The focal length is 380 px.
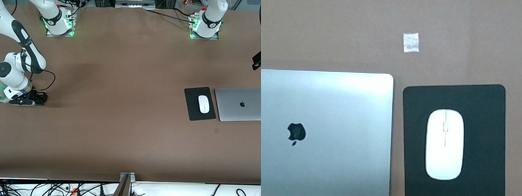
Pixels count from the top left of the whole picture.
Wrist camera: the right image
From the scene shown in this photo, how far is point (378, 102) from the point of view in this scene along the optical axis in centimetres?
61.2

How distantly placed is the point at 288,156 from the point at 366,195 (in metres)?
0.143

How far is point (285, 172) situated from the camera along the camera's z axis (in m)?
0.628

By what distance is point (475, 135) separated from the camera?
609 millimetres

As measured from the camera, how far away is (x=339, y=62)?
2.056 ft

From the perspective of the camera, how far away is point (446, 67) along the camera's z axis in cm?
61.3

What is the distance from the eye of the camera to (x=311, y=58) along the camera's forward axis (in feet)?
2.068

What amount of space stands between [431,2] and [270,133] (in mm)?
335

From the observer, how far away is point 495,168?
0.606m

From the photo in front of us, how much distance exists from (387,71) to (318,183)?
216 millimetres

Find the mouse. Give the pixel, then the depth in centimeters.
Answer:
(445, 145), 61.3 centimeters

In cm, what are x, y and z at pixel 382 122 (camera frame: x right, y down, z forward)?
(-1.4, 4.0, 61.1)

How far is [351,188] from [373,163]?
5.6cm

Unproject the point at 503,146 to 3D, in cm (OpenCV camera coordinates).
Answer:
(18.1, 7.8, 60.6)

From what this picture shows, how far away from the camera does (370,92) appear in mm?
614
